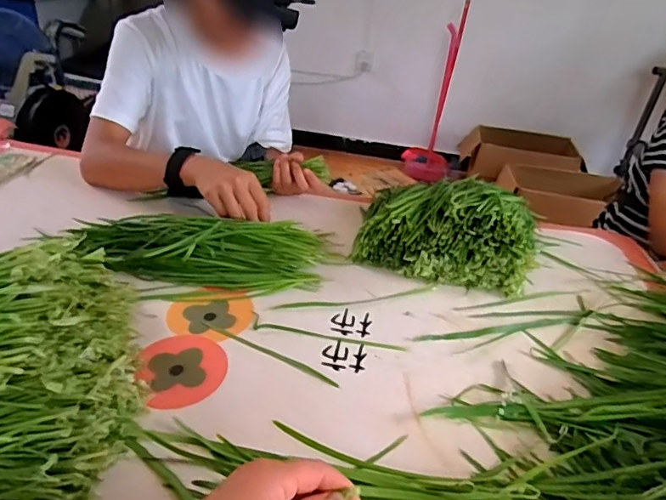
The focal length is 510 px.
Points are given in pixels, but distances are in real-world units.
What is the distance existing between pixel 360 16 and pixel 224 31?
5.992 ft

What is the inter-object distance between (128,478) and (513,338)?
1.373 ft

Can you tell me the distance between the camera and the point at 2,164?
0.848m

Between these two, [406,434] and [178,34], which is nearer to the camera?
[406,434]

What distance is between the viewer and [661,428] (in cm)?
42.7

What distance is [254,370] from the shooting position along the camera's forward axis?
0.515m

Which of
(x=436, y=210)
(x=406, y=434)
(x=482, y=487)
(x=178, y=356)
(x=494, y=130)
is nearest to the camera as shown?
(x=482, y=487)

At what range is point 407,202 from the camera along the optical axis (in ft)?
2.359

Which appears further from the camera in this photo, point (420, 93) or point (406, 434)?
point (420, 93)

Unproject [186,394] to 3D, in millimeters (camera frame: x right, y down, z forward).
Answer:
(-138, 136, 483)

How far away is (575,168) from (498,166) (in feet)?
1.101

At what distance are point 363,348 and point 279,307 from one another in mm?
112

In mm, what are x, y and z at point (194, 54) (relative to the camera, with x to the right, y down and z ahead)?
(-251, -354, 931)

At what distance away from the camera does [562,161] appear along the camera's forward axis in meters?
2.307

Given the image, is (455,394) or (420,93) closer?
(455,394)

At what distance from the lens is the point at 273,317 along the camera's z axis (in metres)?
0.586

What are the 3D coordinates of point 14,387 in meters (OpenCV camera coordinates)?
(-0.233, 0.100, 0.375)

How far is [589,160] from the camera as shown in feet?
8.262

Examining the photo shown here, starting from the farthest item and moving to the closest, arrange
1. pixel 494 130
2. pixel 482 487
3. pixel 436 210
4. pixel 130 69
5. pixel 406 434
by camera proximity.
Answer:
1. pixel 494 130
2. pixel 130 69
3. pixel 436 210
4. pixel 406 434
5. pixel 482 487

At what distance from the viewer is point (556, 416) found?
18.65 inches

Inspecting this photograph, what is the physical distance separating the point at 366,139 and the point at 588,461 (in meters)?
2.591

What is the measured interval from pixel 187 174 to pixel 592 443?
0.602 meters

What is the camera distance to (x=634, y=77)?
7.788 feet
